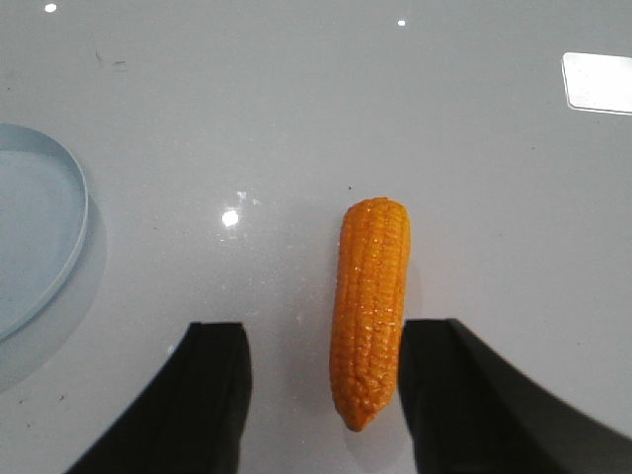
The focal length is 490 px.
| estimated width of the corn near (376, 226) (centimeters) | 3.8 |
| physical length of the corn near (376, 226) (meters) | 0.134 |
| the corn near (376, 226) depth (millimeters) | 289 |
